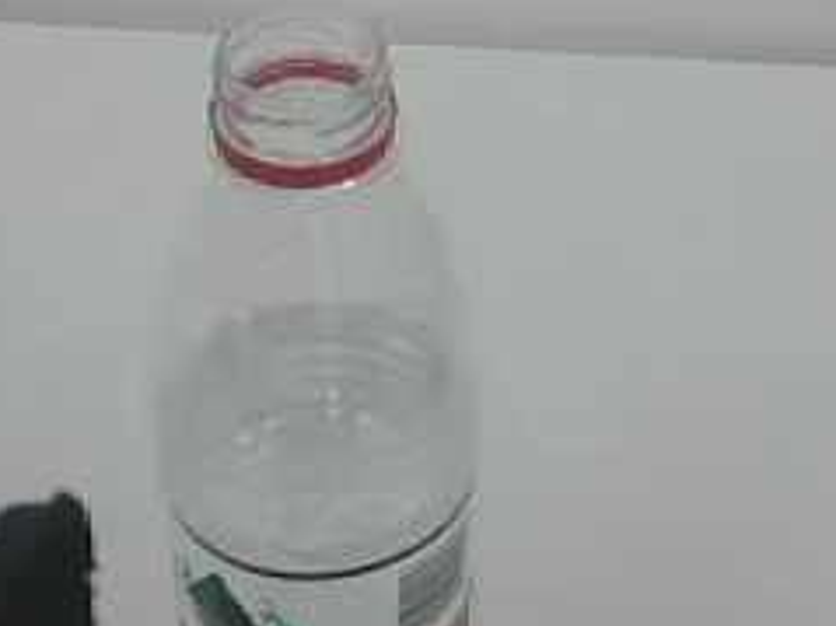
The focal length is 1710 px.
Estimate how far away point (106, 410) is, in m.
0.51
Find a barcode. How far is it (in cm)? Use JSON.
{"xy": [435, 582], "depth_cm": 34.3}
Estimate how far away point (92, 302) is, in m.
0.55
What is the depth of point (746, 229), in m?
0.59
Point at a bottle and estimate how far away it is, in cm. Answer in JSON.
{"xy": [316, 393], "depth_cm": 30.9}
